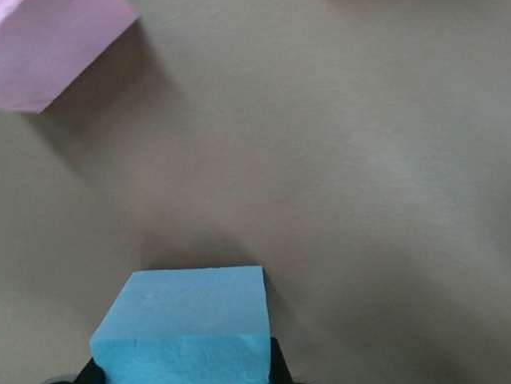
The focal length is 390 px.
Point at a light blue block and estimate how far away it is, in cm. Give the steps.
Location: (179, 344)
Edge pixels: (104, 369), (269, 361)
Span in the image = sqrt((269 - 104)^2 + (369 - 361)^2) = 165 px
True span: about 5.3 cm
Distance = focal length * true span / span in the image = 390 * 5.3 / 165 = 12.5 cm
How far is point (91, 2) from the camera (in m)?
0.126
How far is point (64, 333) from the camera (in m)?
0.196
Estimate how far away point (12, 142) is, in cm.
17.5
